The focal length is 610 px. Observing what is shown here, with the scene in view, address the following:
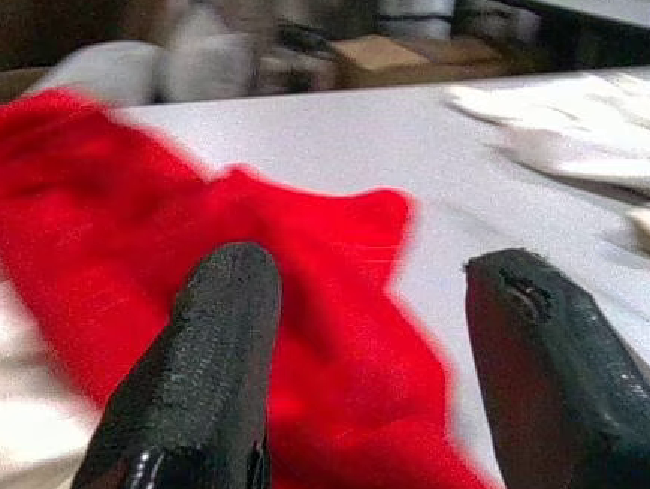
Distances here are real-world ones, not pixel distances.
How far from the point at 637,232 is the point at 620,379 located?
33.2 centimetres

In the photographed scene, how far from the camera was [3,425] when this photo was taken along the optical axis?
0.182m

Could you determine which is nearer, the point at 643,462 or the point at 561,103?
the point at 643,462

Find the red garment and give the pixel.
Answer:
(327, 343)

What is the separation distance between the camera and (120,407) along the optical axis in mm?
63

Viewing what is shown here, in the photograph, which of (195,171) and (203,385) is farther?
(195,171)

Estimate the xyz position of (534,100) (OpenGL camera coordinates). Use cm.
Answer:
(19.2, 13.2, -55.2)

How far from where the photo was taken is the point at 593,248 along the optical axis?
0.340 meters

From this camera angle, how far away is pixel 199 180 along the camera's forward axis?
1.002ft

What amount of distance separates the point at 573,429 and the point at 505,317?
21 mm

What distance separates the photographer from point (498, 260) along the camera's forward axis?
0.297 ft

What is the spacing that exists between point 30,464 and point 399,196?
0.810 ft

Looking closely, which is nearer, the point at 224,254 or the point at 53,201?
the point at 224,254

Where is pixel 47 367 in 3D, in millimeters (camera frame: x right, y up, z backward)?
(-93, -41, -203)

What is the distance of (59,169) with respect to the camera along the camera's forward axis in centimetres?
29.6

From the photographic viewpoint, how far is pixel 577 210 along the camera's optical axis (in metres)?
0.380

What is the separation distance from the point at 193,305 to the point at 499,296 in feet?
0.136

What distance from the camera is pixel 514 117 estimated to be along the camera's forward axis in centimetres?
51.4
